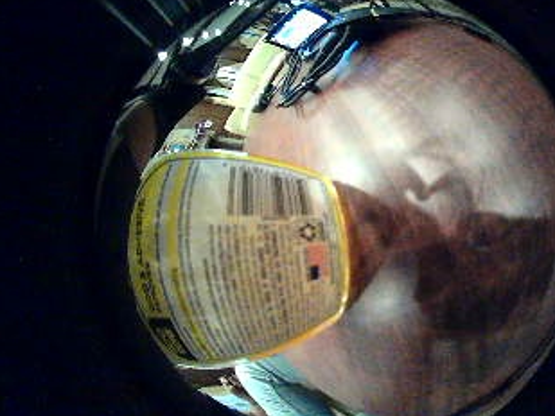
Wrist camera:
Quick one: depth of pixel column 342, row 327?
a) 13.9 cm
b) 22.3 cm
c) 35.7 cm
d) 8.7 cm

d

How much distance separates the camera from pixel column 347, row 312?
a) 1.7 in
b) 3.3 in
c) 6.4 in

b

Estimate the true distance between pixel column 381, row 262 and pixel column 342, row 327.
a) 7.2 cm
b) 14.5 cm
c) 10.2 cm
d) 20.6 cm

a

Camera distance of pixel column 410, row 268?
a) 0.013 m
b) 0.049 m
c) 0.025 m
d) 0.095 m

b

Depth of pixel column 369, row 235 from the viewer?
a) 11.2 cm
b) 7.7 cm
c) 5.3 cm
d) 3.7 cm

b

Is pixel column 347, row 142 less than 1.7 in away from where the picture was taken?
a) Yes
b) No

b

